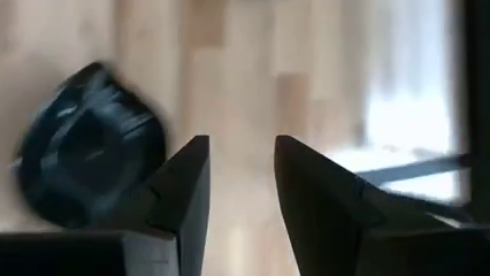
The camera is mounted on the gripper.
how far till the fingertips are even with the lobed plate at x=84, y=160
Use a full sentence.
The forward offset of the lobed plate at x=84, y=160 from the gripper's fingertips along the approach axis is 8.4 cm.
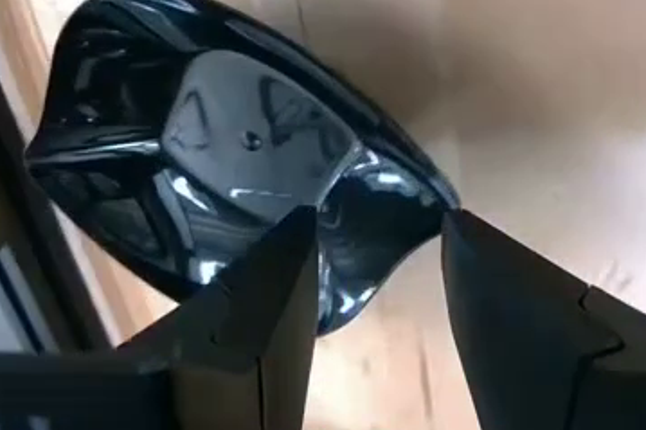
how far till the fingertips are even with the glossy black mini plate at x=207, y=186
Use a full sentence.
The forward offset of the glossy black mini plate at x=207, y=186 from the gripper's fingertips along the approach axis is 2.0 cm.
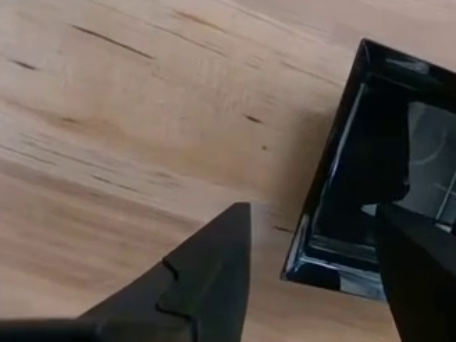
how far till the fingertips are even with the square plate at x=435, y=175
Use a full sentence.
The forward offset of the square plate at x=435, y=175 from the gripper's fingertips along the approach axis is 2.1 cm.
